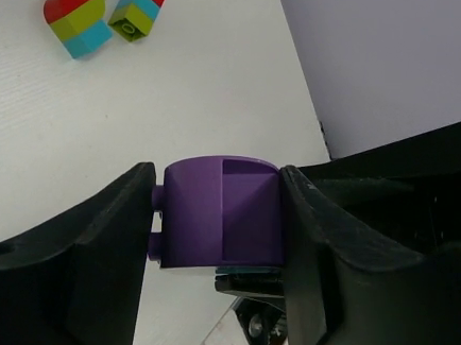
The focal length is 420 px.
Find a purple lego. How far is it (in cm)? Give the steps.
Location: (217, 202)
Edge pixels: (214, 156), (216, 265)
Size in the image = sqrt((216 - 214)^2 + (265 - 156)^2) = 109 px
Actual size: about 3.2 cm
Depth = focal length * actual size / size in the image = 420 * 3.2 / 109 = 12.3 cm
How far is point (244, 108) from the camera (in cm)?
58.2
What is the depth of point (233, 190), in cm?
12.8
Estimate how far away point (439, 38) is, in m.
0.617
